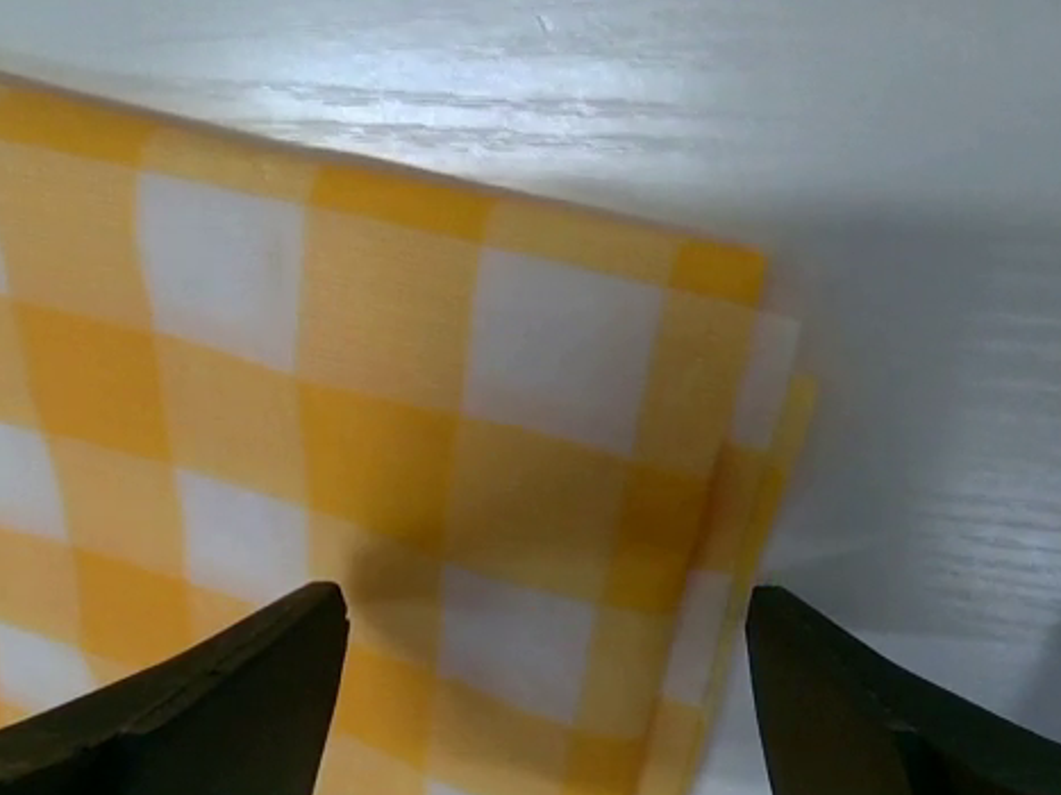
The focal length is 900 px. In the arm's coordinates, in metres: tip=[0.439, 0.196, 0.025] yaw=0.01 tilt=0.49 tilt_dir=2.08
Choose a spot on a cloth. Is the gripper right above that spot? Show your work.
Cloth: pixel (289, 407)
Spot straight below the gripper: (544, 605)
Offset right in the picture ≈ -0.043 m
Offset up in the picture ≈ 0.031 m
Picture right, in the arm's axes = (cos(yaw), sin(yaw)) = (cos(0.01), sin(0.01)) = (1.000, 0.010)
Picture up, in the arm's axes = (-sin(yaw), cos(yaw)) = (-0.010, 1.000)
Move = offset right × picture right + offset up × picture up = -0.043 × (1.000, 0.010) + 0.031 × (-0.010, 1.000) = (-0.043, 0.031) m
Target = tip + move = (0.439, 0.196) + (-0.043, 0.031) = (0.396, 0.227) m
Length of the move = √((-0.043)² + 0.031²) = 0.053 m
Lined up (within 0.02 m)? 0.053 ≥ 0.02, so no
